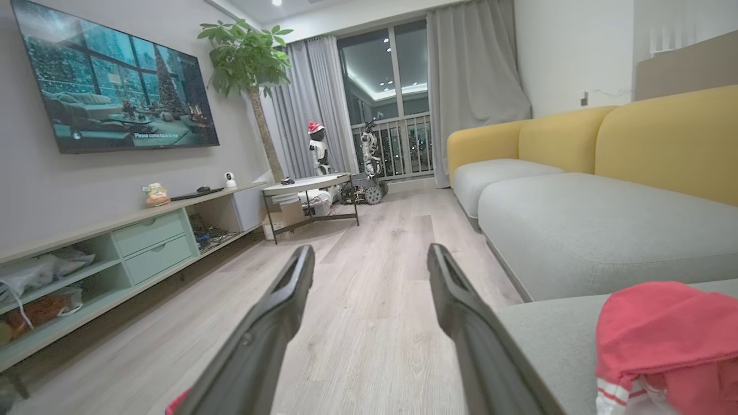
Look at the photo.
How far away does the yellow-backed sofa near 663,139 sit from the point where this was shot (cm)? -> 103.3 cm
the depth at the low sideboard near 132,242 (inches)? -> 56.1 in
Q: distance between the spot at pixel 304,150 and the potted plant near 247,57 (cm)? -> 119.1 cm
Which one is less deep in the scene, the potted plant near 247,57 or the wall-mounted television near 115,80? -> the wall-mounted television
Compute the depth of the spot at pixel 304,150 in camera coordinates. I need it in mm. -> 3584 mm
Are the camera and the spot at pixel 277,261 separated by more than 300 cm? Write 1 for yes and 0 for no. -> 0
